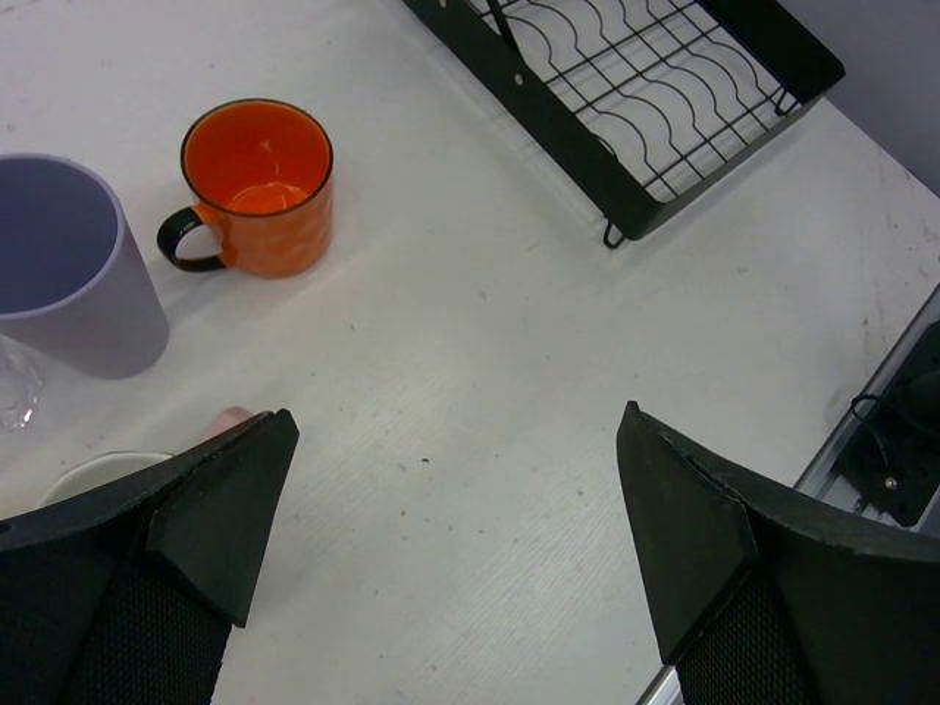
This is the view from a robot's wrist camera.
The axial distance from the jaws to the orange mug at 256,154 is 28.1 cm.
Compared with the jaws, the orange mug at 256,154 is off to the left.
